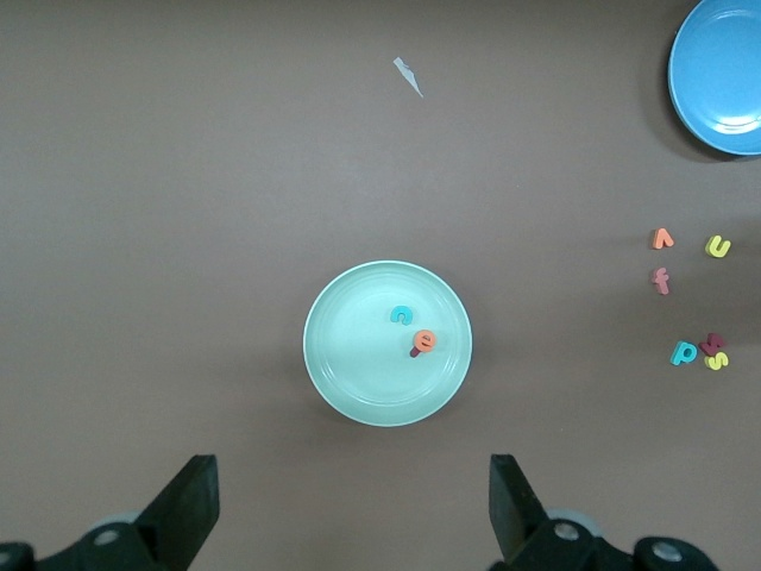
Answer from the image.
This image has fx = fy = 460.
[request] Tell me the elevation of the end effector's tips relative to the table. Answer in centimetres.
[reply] approximately 39.8 centimeters
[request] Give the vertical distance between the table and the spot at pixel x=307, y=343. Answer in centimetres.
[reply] approximately 2.3 centimeters
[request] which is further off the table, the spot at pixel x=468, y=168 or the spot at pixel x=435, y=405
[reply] the spot at pixel x=435, y=405
